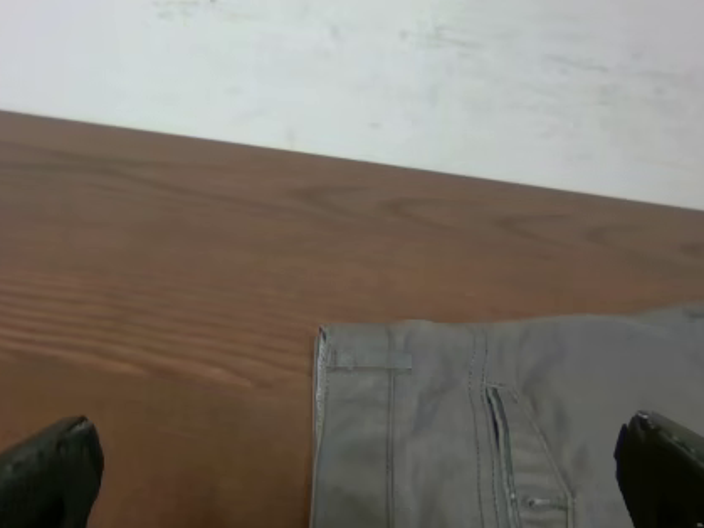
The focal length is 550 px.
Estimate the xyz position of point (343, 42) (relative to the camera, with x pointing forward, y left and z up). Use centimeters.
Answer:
(52.4, 0.8, 21.5)

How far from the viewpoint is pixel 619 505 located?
28.9 cm

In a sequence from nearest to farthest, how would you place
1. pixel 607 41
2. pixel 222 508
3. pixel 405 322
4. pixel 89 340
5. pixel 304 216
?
pixel 222 508 → pixel 89 340 → pixel 405 322 → pixel 304 216 → pixel 607 41

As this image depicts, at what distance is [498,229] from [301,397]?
0.283 metres

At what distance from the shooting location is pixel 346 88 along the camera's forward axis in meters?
0.548

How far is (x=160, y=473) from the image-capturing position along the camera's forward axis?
0.266 m

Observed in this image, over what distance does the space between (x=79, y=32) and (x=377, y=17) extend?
284mm

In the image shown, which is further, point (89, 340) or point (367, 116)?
point (367, 116)

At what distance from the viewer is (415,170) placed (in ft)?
1.960

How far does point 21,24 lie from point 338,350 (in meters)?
0.445

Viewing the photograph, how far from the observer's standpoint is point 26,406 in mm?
285

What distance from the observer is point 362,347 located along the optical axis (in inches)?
14.11

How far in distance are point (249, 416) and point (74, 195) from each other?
0.879 ft

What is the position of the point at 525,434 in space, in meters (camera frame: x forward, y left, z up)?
(0.319, -0.101, -0.100)

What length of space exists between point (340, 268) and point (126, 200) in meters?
0.191

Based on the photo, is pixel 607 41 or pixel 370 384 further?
pixel 607 41

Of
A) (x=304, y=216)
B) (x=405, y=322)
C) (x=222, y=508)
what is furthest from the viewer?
(x=304, y=216)

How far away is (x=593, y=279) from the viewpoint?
0.470 m

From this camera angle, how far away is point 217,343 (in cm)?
34.1

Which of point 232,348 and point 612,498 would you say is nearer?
point 612,498

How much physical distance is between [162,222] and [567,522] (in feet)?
1.149

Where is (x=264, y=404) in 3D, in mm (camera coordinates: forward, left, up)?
(309, 49, -78)

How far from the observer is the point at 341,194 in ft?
1.725
